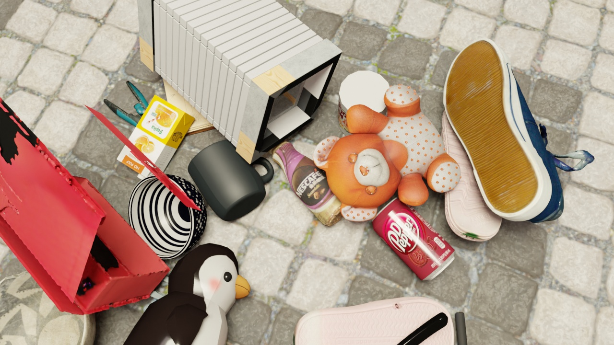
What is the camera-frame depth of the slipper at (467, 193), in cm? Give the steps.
Edge pixels: (441, 121), (498, 230)
Actual size across the view ≈ 18.3 cm
Apparent size = √((498 − 441)² + (230 − 121)²) = 123 px
Focal length ≈ 440 px
Distance from the camera = focal length × actual size ÷ apparent size = 440 × 18.3 ÷ 123 = 65.5 cm
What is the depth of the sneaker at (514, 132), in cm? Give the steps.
Edge pixels: (447, 74), (562, 207)
Actual size across the view ≈ 24.5 cm
Apparent size = √((562 − 447)² + (207 − 74)²) = 176 px
Distance from the camera = focal length × actual size ÷ apparent size = 440 × 24.5 ÷ 176 = 61.2 cm
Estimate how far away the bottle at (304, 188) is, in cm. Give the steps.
Edge pixels: (276, 146), (341, 218)
Actual size across the view ≈ 14.6 cm
Apparent size = √((341 − 276)² + (218 − 146)²) = 97 px
Distance from the camera = focal length × actual size ÷ apparent size = 440 × 14.6 ÷ 97 = 66.2 cm
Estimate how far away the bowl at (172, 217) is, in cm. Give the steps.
Edge pixels: (168, 174), (168, 259)
Actual size across the view ≈ 12.5 cm
Apparent size = 259 − 174 = 85 px
Distance from the camera = focal length × actual size ÷ apparent size = 440 × 12.5 ÷ 85 = 64.7 cm
